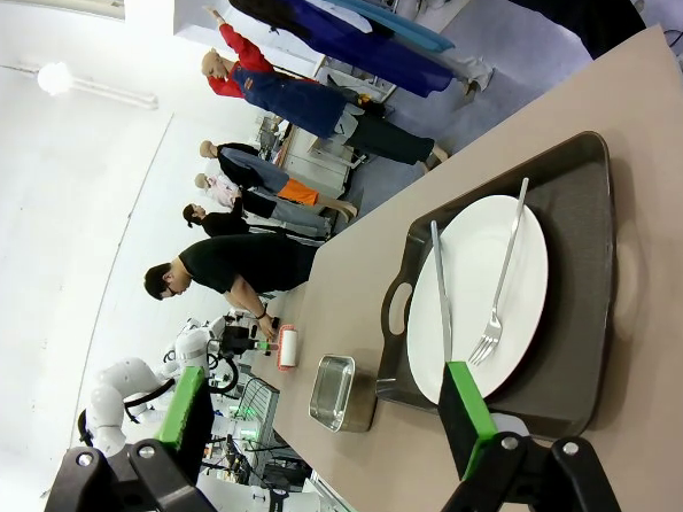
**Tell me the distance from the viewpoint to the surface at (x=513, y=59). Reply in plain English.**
That's 196 cm.

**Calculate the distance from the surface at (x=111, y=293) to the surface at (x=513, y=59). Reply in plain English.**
That's roughly 440 cm.

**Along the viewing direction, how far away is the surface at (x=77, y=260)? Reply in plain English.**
It's about 405 cm away.

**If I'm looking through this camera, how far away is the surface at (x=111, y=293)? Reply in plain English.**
About 418 cm.

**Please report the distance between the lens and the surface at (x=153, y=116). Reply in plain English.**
Roughly 456 cm.

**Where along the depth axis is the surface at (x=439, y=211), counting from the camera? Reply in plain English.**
The camera is 60 cm from the surface at (x=439, y=211).

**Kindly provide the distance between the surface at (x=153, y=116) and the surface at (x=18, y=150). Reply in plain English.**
Somewhere around 179 cm.

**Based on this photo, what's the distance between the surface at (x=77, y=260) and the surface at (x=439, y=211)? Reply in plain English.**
Looks like 465 cm.

